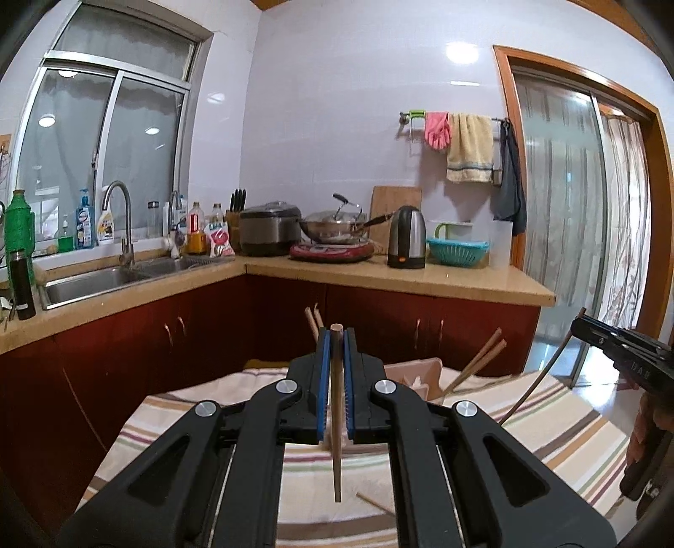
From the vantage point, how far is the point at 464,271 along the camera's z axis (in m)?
0.934

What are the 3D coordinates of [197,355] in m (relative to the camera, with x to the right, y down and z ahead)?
(-0.487, 0.289, 0.775)

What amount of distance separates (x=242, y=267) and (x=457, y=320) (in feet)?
2.657

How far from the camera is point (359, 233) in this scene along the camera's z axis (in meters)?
1.110

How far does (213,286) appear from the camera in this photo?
0.853m

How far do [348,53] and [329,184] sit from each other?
91.7cm

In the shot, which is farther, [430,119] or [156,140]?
[156,140]

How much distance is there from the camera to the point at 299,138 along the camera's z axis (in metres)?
1.440

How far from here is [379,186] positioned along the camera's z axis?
1.299 metres

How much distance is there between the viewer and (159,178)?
1.211 meters

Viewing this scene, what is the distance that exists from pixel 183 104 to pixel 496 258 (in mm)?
1963

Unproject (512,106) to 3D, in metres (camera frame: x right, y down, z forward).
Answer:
(0.924, -0.880, 0.926)

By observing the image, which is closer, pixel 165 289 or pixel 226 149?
pixel 165 289

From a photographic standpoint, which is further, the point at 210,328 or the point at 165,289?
the point at 210,328

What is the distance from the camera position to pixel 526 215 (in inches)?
37.83

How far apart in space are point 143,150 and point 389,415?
1.704 metres

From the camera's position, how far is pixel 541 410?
38.1cm

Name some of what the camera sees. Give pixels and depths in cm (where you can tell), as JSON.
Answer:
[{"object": "wooden chopstick", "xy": [337, 404]}, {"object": "striped cloth", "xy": [548, 425]}, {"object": "kitchen counter", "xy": [422, 280], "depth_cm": 77.5}, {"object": "pale perforated utensil basket", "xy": [415, 373], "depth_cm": 39.5}]
